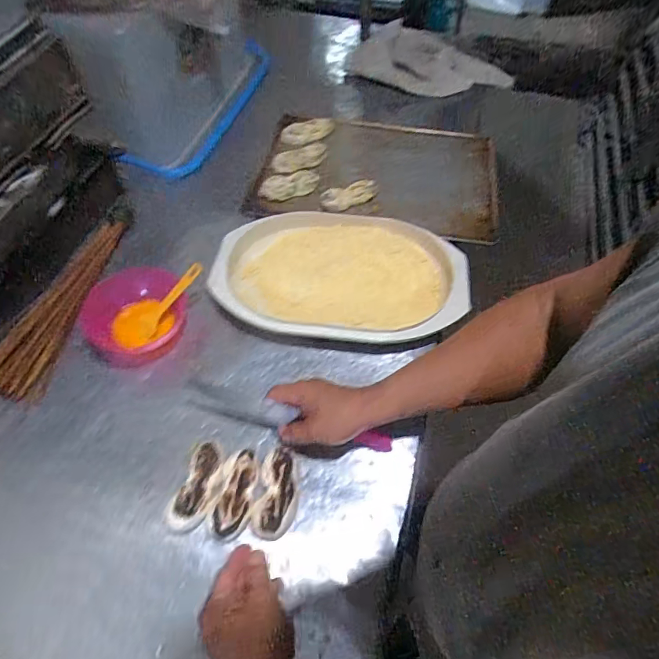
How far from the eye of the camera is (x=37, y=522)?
0.546 meters

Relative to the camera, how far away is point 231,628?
1.257 feet

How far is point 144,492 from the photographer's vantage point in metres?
0.547

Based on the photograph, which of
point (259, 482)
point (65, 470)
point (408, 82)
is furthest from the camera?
point (408, 82)

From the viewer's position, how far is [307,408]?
52.6 cm

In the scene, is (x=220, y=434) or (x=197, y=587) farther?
(x=220, y=434)

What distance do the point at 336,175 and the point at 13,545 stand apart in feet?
2.427

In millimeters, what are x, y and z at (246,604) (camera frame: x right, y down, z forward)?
(-75, 247, 403)

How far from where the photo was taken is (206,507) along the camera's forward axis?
0.504 metres

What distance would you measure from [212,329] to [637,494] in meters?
0.544

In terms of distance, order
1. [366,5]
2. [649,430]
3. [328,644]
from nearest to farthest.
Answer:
[649,430] → [328,644] → [366,5]

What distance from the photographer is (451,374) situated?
0.496 m

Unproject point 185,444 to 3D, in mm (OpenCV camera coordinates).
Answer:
(-184, 147, 577)

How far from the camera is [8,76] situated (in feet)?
1.651

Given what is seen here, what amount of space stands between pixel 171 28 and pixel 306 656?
0.917 metres

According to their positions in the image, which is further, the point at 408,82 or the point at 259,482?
the point at 408,82

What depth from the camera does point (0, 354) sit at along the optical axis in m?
0.621

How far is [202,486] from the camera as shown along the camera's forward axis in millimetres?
516

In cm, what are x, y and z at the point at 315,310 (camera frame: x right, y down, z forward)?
(-2.0, -2.9, 67.5)

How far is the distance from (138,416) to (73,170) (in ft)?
1.219

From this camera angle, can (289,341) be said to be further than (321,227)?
No

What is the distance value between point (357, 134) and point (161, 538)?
2.629 feet

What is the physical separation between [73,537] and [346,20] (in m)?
1.386
